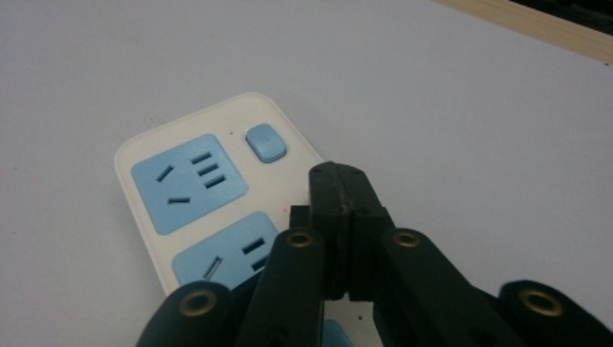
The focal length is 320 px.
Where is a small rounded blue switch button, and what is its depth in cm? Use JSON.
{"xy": [266, 142], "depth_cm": 12.7}
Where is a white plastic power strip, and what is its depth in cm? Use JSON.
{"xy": [179, 210], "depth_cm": 11.0}
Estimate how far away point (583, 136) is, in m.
0.181
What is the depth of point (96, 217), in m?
0.138
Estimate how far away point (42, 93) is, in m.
0.179
